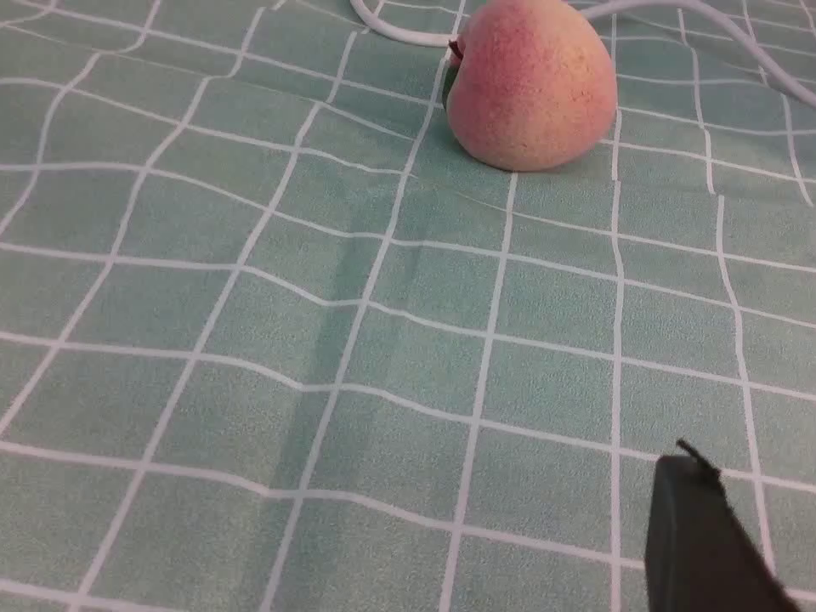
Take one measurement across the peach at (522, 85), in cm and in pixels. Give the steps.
Real size ≈ 7.1 cm
Endpoints: (448, 85), (615, 85)
Apparent size = 615 - 448 = 167 px
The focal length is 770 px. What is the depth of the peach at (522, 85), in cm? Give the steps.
Distance from the camera = focal length · real size / apparent size = 770 · 7.1 / 167 = 32.7 cm
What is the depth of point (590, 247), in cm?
31.4
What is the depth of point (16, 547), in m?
0.190
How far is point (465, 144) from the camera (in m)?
0.338
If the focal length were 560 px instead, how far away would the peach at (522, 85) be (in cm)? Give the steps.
Distance from the camera = focal length · real size / apparent size = 560 · 7.1 / 167 = 23.8 cm
